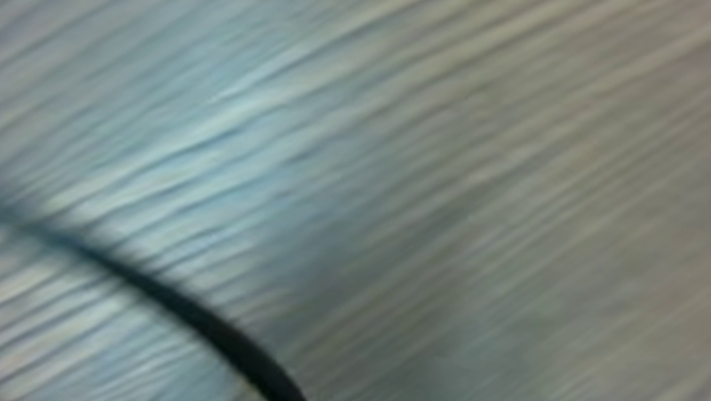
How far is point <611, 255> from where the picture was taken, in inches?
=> About 9.0 in.
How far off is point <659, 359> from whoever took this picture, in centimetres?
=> Depth: 22.9 cm.
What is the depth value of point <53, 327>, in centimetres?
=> Around 20.7 cm.
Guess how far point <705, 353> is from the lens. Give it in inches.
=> Point <705, 353> sits about 9.1 in away.
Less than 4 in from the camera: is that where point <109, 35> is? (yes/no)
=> No
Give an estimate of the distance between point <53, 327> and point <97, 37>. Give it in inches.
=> Roughly 3.8 in.
